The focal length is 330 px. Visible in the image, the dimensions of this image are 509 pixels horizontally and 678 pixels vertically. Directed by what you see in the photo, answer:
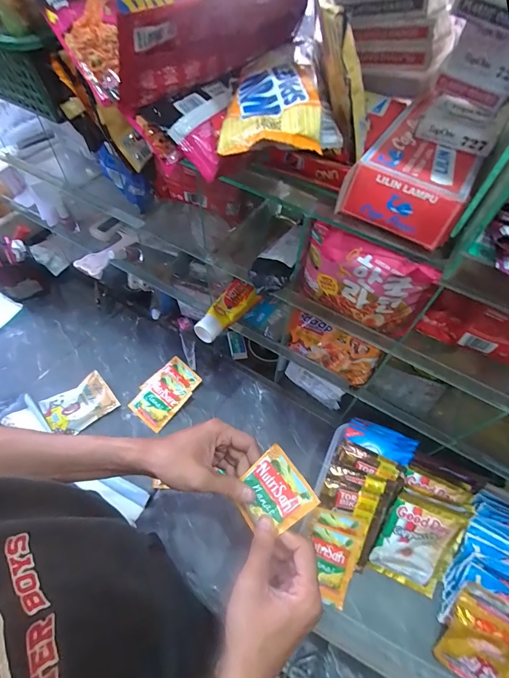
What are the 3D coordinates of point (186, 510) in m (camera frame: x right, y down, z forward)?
(-0.101, 0.256, 0.493)

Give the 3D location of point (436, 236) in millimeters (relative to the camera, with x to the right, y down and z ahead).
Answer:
(147, -83, 267)

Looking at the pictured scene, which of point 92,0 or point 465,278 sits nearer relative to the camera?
point 465,278

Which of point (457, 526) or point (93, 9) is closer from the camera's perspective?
point (93, 9)

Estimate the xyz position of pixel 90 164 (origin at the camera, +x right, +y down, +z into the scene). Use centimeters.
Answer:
(-27.2, -28.9, 54.9)

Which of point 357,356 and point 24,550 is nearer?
point 24,550

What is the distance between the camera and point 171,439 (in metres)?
0.374

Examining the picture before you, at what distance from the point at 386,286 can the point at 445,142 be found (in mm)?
133

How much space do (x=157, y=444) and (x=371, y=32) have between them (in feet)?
1.541

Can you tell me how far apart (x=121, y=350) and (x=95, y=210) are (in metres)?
0.261

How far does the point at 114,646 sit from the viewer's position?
0.887 feet

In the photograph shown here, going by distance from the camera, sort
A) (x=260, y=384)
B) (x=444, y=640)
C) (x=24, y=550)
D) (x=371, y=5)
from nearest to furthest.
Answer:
(x=24, y=550) → (x=371, y=5) → (x=444, y=640) → (x=260, y=384)

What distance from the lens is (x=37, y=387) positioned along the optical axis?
1.928ft

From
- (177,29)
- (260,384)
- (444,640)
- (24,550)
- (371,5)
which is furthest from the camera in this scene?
(260,384)

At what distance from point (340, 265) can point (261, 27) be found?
0.241m

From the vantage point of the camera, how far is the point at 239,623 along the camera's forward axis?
295 millimetres

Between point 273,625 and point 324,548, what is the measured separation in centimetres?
17.4

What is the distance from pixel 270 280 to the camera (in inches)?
14.82

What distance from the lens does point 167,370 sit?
0.609 meters

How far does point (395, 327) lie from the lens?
36.2cm

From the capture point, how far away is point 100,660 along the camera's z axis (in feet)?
0.842

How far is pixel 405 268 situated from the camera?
0.963 ft

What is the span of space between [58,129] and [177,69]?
1.241ft
